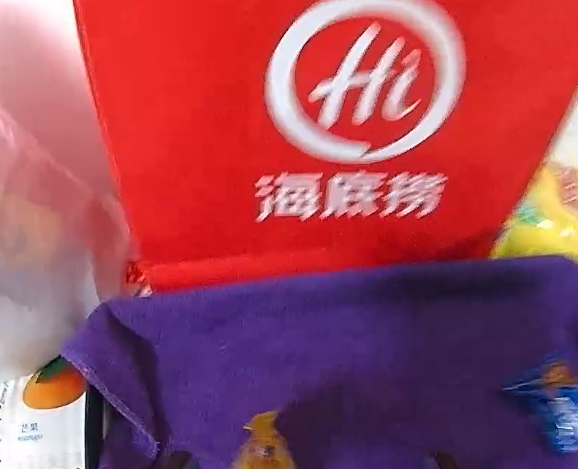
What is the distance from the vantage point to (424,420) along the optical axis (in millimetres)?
226

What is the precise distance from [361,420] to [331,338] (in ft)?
0.173

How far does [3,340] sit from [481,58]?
0.876 ft

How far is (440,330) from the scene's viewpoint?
267mm

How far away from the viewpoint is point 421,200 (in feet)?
0.767

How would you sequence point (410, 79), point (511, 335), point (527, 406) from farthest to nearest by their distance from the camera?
point (511, 335) → point (527, 406) → point (410, 79)

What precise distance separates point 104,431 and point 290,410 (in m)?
0.100

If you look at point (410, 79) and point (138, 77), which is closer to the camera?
point (138, 77)

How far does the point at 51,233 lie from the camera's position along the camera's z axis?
0.707 ft

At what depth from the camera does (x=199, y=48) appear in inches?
6.31

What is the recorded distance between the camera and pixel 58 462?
0.656 ft

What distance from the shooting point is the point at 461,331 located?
267 mm

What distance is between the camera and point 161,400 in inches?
8.93

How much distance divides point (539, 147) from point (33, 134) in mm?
299

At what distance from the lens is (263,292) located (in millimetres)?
247

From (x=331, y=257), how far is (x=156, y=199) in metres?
0.104

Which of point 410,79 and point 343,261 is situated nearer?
point 410,79

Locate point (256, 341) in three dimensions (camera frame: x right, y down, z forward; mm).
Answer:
(-19, 62, 255)

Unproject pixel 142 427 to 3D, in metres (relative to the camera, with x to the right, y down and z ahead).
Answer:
(-0.076, 0.094, 0.204)

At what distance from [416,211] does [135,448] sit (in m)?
0.192

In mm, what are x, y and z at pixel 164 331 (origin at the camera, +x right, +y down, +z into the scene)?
(-71, 53, 244)

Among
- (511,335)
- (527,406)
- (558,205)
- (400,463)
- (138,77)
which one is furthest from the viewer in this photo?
(558,205)

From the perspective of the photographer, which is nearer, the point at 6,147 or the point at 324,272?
the point at 6,147
